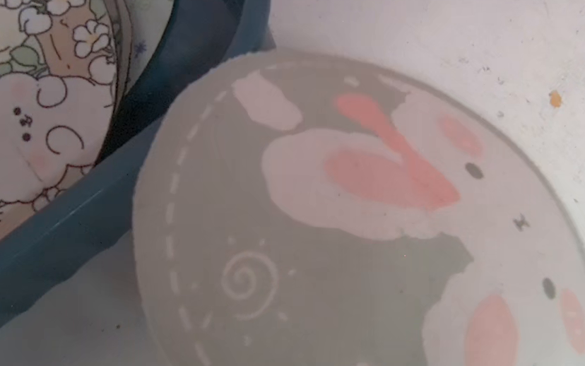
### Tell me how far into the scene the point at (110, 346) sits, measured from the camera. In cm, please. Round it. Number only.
23

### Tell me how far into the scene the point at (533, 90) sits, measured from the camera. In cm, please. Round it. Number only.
21

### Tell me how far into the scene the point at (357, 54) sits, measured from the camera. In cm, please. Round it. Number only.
24

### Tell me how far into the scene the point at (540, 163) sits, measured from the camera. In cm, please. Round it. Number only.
20

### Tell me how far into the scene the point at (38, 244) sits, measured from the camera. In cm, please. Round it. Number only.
17

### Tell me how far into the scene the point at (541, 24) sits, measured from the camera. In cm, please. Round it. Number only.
22

